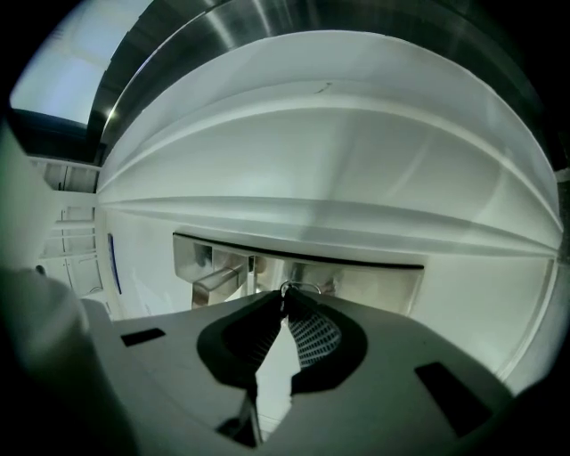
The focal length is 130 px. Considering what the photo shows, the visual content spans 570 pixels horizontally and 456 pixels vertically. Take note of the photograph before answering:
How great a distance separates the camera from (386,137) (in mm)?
60

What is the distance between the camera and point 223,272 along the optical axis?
131 millimetres

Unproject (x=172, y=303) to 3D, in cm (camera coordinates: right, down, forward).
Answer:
(-22.1, 15.0, 19.5)

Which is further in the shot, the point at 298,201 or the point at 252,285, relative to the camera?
the point at 252,285

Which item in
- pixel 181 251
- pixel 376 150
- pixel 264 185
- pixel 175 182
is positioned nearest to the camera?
pixel 376 150

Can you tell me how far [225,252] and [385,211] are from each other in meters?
0.149

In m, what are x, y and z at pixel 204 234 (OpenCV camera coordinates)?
(-0.099, 0.010, 0.150)

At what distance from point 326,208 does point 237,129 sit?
8.6 cm

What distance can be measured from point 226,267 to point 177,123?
0.166 metres

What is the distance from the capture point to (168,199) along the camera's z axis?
4.93 inches

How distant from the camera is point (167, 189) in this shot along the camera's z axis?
11.9 centimetres

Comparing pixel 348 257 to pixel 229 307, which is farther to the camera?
pixel 348 257

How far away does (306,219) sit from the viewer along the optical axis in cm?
9.2

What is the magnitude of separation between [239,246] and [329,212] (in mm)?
96

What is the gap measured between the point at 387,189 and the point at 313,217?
2.02 inches

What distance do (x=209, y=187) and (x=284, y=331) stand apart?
175 mm

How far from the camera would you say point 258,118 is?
0.077m

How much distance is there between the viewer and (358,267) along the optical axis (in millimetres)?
106

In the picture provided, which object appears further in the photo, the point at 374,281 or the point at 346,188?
the point at 374,281

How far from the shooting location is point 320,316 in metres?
0.064

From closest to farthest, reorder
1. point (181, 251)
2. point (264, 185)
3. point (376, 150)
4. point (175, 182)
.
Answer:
point (376, 150) → point (264, 185) → point (175, 182) → point (181, 251)

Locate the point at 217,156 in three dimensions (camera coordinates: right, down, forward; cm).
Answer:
(-5.3, -5.5, 9.1)

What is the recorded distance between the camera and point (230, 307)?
6.9cm
